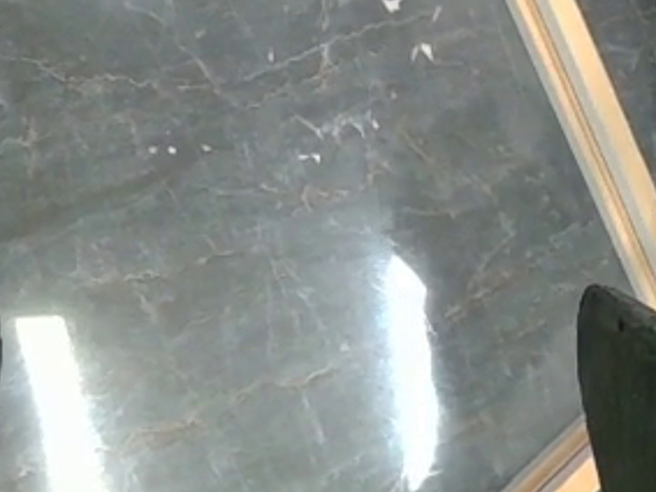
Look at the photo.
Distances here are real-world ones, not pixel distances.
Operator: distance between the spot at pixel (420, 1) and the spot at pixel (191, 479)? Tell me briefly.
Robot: Roughly 21.4 cm.
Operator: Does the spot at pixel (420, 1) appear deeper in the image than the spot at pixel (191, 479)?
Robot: yep
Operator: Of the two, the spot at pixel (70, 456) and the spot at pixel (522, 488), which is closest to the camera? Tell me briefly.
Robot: The spot at pixel (70, 456) is nearer the lens.
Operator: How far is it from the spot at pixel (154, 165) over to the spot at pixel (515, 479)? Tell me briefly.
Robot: Around 21.0 cm, point to point.
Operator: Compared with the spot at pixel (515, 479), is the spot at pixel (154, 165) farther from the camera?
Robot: nope
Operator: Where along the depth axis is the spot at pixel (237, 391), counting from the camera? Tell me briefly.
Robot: 37.3 cm.
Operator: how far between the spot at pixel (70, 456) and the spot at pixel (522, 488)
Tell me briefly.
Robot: Around 20.0 cm.
